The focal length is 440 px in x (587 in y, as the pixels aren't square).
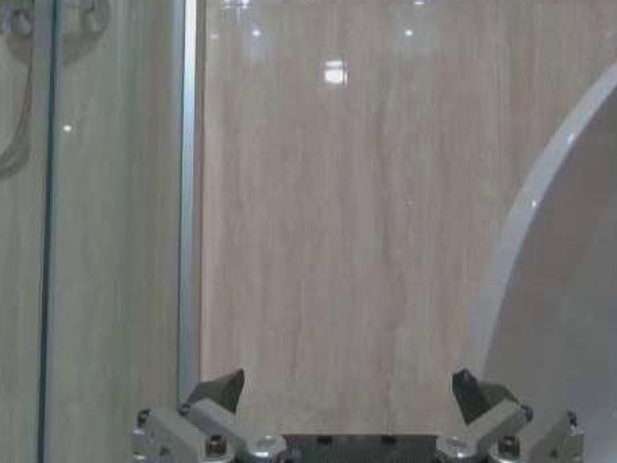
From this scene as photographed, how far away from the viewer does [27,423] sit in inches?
18.26

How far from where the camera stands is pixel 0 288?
42.9 centimetres

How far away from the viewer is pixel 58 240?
0.500 m

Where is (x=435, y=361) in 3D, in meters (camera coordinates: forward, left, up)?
(0.826, -0.242, -0.187)

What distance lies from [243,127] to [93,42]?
35.6cm

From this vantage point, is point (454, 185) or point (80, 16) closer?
point (80, 16)

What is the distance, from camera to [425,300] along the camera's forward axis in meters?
0.837

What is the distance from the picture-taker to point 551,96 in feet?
2.776

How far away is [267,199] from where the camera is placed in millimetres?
882

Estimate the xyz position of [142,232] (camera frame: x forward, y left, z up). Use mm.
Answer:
(716, 265, -3)

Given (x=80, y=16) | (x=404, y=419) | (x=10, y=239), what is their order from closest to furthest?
1. (x=10, y=239)
2. (x=80, y=16)
3. (x=404, y=419)

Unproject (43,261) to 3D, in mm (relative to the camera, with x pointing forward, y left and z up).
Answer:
(474, 277, -24)

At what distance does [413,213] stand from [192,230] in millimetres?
436

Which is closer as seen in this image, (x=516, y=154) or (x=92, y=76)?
(x=92, y=76)

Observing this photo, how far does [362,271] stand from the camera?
85.1 centimetres

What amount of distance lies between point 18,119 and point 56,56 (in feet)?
0.255

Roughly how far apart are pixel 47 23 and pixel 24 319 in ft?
0.766

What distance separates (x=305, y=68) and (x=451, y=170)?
1.077 feet

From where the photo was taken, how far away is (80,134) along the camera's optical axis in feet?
1.772

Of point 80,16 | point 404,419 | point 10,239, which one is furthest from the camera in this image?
point 404,419

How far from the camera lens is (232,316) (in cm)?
87.1

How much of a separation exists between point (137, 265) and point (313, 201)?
13.34 inches

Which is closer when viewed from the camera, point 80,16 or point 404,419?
point 80,16
